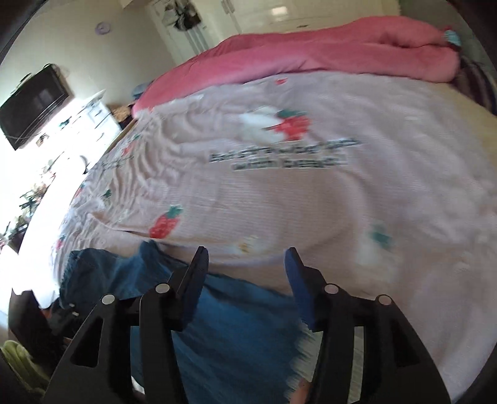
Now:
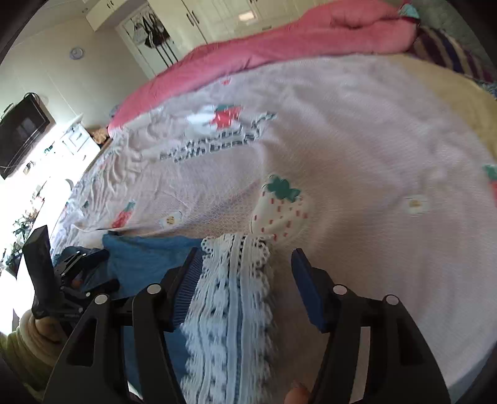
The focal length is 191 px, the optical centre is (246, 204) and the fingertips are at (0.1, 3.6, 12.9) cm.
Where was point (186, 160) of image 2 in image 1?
[249, 170]
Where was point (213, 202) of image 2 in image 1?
[302, 236]
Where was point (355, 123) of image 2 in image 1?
[430, 171]
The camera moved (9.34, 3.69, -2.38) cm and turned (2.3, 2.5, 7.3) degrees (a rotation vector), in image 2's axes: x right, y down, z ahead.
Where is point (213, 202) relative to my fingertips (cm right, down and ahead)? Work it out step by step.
Same point in image 1: (302, 236)
Lens distortion: small
With the camera's turn undone = (302, 236) rotated by (-2.3, -2.5, -7.3) degrees = (297, 237)
Parallax in x = 297 - 213 = 84 px
Pixels from centre = 297 - 246 = 51 px
Depth = (focal length * move right - pixels from centre * move ahead) / parallax = (191 * 9.34 - 51 * (-2.38)) / 84 = (1783.94 - (-121.38)) / 84 = 1905.32 / 84 = 22.7 cm
Right of the camera = (x - centre x) * depth / focal length = (213 - 246) * 22.7 / 191 = -3.9 cm
Down from the camera = (y - centre y) * depth / focal length = (202 - 204) * 22.7 / 191 = -0.2 cm
From the fingertips = (right, down, depth) - fingertips = (-3.9, -0.2, 22.7) - (0.1, 3.6, 12.9) = (-4.0, -3.8, 9.8) cm
Between the fingers? no
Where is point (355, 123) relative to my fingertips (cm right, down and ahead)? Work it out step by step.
Same point in image 1: (430, 171)
Lens distortion: too large to triangulate
Depth ≈ 19.7 cm
Right of the camera ≈ 13.7 cm
Down from the camera ≈ -10.3 cm
From the fingertips = (right, down, depth) - fingertips = (13.7, -10.3, 19.7) - (0.1, 3.6, 12.9) = (13.6, -13.9, 6.8) cm
Between the fingers? no
